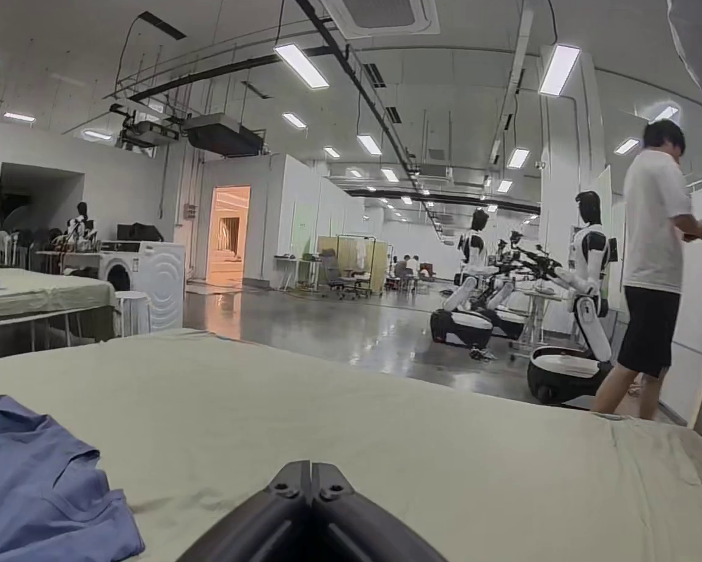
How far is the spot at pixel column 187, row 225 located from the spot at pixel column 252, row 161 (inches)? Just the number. 86.5
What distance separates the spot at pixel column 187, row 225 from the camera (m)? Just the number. 7.781
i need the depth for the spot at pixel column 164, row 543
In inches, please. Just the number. 10.5
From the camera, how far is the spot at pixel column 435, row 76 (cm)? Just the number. 662.5
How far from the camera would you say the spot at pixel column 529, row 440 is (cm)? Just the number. 66.6
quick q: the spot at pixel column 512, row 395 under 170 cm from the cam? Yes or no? no
